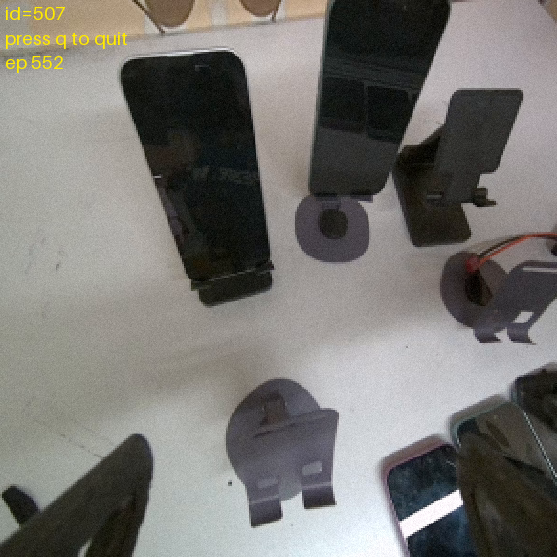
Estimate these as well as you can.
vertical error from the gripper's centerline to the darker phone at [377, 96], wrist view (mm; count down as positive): -95
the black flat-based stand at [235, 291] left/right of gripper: left
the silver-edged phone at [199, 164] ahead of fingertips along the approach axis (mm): 156
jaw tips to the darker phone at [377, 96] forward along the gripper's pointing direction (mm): 179
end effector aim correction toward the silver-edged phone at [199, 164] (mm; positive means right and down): (-69, -58)
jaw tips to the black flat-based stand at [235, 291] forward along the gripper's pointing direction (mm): 197
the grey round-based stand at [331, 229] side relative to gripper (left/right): right
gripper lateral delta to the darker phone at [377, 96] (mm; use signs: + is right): +51
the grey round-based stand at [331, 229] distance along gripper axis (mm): 256
